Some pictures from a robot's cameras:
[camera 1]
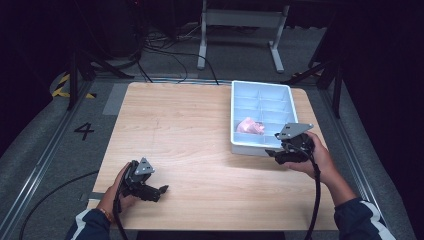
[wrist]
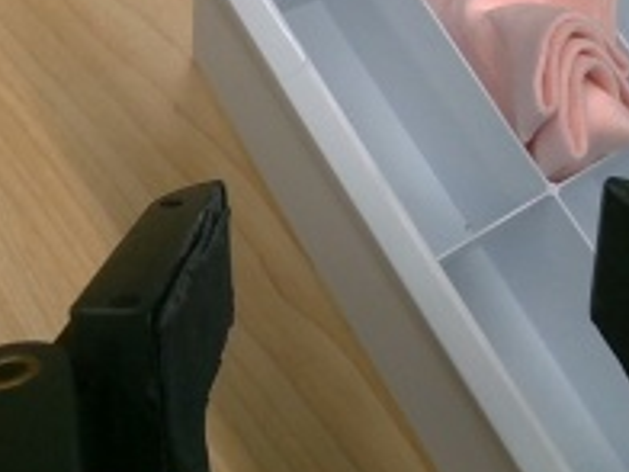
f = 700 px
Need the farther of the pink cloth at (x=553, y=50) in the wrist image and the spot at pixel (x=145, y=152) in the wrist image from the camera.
the spot at pixel (x=145, y=152) in the wrist image

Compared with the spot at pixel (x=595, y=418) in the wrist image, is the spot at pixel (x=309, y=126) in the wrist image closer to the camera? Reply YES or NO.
YES

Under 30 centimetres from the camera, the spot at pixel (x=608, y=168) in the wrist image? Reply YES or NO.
YES

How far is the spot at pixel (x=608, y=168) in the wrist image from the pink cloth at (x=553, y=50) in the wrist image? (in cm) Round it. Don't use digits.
seven centimetres

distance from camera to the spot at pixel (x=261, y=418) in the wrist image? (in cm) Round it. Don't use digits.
twenty-one centimetres

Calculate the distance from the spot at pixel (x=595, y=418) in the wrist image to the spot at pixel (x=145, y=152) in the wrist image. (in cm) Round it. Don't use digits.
seventeen centimetres

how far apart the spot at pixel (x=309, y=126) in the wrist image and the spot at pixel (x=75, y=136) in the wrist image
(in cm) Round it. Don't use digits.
ten centimetres

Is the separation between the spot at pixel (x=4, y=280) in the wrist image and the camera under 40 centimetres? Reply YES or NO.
YES

